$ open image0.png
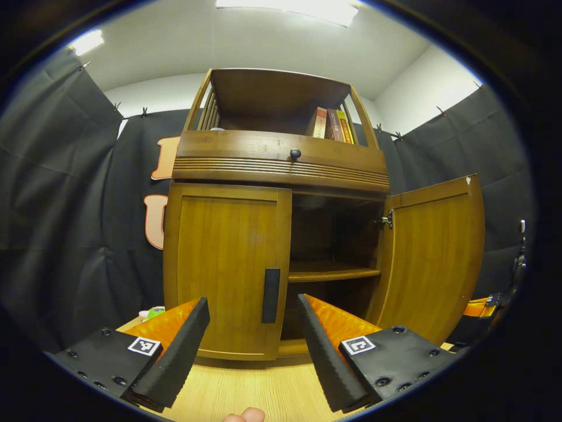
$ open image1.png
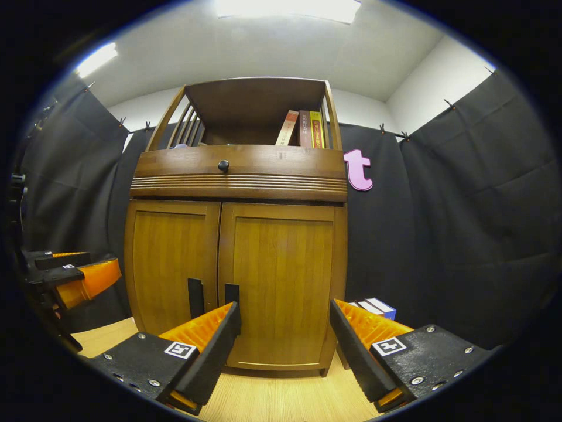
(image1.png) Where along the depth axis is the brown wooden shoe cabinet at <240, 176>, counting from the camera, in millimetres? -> 434 millimetres
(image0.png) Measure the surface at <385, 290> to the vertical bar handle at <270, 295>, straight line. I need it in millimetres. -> 307 millimetres
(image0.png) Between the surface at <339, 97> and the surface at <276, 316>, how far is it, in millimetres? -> 977 millimetres
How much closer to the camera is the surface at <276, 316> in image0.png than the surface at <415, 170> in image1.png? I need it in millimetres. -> 681 millimetres
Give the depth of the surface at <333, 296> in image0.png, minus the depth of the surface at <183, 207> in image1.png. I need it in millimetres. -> 278 millimetres
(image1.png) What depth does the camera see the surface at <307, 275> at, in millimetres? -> 388 millimetres
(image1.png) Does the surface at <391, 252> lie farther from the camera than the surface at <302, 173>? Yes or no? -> Yes
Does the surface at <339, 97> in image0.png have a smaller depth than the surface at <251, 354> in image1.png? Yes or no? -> No
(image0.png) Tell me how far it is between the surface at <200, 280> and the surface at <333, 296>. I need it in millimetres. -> 575 millimetres
